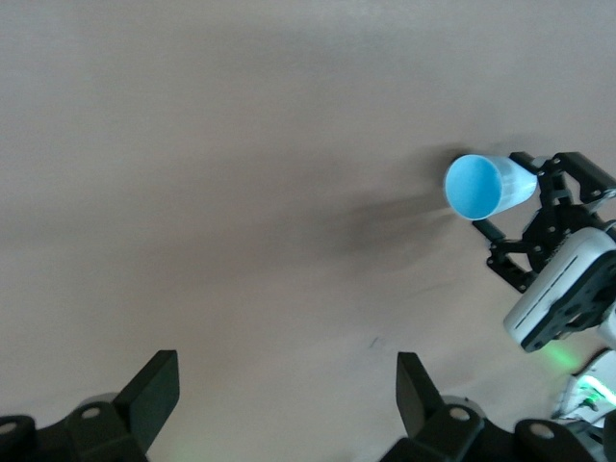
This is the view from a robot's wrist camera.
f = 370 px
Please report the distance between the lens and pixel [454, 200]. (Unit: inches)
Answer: 16.8
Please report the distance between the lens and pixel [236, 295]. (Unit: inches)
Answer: 16.3
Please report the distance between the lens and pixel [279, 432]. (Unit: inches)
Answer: 21.9
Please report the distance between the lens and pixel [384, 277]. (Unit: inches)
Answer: 19.3
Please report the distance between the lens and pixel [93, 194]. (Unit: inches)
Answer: 12.3
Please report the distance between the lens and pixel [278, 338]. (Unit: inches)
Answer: 18.5
